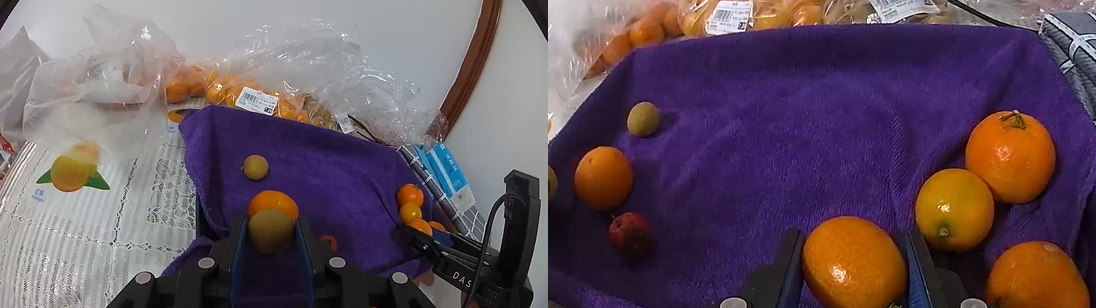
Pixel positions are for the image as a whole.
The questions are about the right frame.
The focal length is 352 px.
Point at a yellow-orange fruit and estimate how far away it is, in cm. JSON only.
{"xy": [954, 210], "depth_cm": 12.7}
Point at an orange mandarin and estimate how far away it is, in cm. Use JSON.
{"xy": [854, 268], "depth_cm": 9.8}
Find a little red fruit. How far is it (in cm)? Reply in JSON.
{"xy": [631, 235], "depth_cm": 14.5}
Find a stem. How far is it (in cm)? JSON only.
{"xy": [1014, 121], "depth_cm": 14.3}
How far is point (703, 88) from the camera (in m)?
0.25
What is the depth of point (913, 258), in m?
0.10
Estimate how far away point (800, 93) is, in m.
0.23
